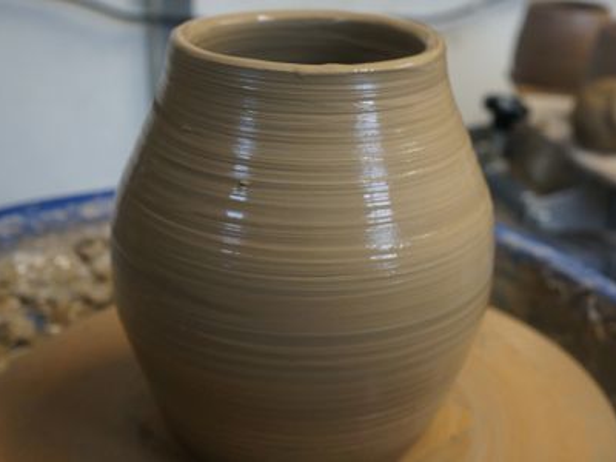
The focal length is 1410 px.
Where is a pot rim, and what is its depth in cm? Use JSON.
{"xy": [288, 16], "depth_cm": 71.8}
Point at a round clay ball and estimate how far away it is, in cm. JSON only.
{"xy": [612, 116], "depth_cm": 105.3}
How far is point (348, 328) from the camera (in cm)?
65.3
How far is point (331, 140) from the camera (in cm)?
64.9
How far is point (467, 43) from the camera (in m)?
1.372
